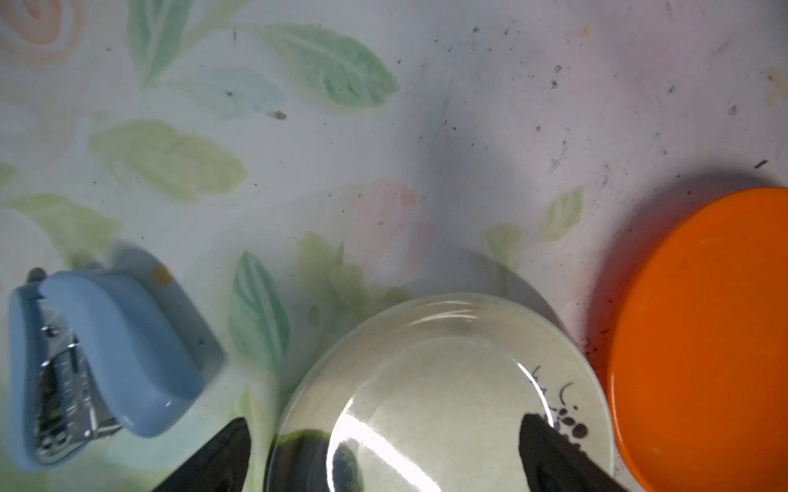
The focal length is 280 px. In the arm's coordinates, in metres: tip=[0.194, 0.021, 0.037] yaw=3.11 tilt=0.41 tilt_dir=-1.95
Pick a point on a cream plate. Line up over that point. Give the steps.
Cream plate: pixel (411, 404)
Spot straight below the gripper: (371, 389)
Error right in the image: about 0.018 m
Error up in the image: about -0.007 m
Image right, in the arm's axes = (cos(yaw), sin(yaw)) = (cos(3.11), sin(3.11)) = (-1.000, 0.032)
Image up, in the arm's axes = (-sin(yaw), cos(yaw)) = (-0.032, -1.000)
Move = error right * image right + error up * image up = 0.018 * (-1.000, 0.032) + (-0.007) * (-0.032, -1.000) = (-0.018, 0.008) m
Target = tip + move = (0.194, 0.021) + (-0.018, 0.008) = (0.176, 0.029) m
Length of the move = sqrt((-0.018)^2 + 0.008^2) = 0.01970 m
Lined up to begin with (within 0.02 m)? 0.01970 < 0.02, so yes
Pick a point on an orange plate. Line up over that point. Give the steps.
Orange plate: pixel (699, 356)
Spot straight below the gripper: (371, 389)
Error right in the image: about 0.168 m
Error up in the image: about 0.005 m
Image right, in the arm's axes = (cos(yaw), sin(yaw)) = (cos(3.11), sin(3.11)) = (-1.000, 0.032)
Image up, in the arm's axes = (-sin(yaw), cos(yaw)) = (-0.032, -1.000)
Move = error right * image right + error up * image up = 0.168 * (-1.000, 0.032) + 0.005 * (-0.032, -1.000) = (-0.168, 0.000) m
Target = tip + move = (0.194, 0.021) + (-0.168, 0.000) = (0.026, 0.021) m
Length of the move = sqrt((-0.168)^2 + 0.000^2) = 0.168 m
Lined up to begin with (within 0.02 m)? 0.168 >= 0.02, so no
